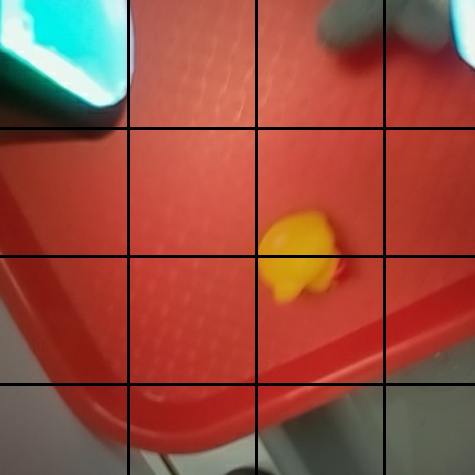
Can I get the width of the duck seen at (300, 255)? approximately 0.030m
